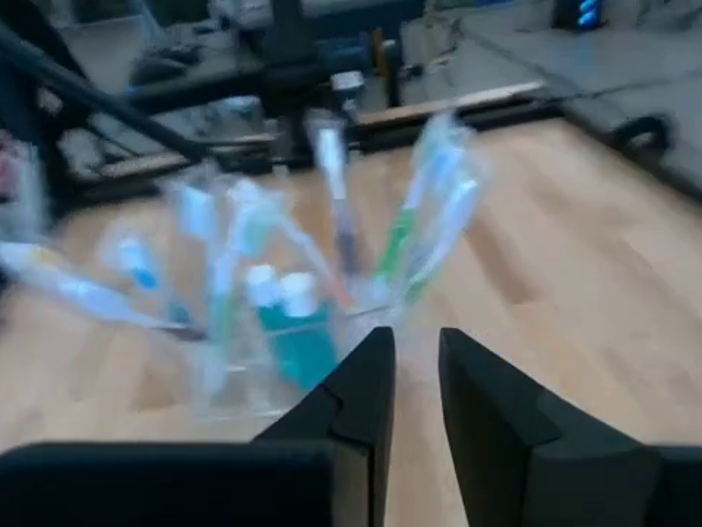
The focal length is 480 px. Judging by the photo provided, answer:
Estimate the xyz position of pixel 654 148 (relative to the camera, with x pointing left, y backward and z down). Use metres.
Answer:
(-0.363, -0.549, -0.138)

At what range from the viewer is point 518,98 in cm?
72.4

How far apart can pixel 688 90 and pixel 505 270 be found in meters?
3.34

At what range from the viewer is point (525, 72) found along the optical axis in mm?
3608

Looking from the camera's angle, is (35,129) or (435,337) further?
(35,129)

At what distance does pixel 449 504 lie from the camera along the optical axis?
26.6 centimetres

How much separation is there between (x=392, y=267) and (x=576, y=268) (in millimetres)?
191

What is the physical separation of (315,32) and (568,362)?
19.61 inches

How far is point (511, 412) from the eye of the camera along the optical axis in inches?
2.57

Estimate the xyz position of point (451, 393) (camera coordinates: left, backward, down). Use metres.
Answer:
(-0.019, -0.091, 0.025)

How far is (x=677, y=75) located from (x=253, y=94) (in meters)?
3.33

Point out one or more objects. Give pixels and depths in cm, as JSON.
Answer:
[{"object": "small blue white-capped tube", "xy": [296, 325], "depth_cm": 31.4}]

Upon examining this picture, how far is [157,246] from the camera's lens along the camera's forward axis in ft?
1.86

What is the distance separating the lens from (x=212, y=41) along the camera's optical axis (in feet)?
4.00

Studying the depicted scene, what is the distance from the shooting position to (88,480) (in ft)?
0.12

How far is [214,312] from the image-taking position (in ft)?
0.95

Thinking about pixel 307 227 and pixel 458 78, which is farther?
pixel 458 78

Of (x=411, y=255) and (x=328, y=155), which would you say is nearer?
(x=411, y=255)
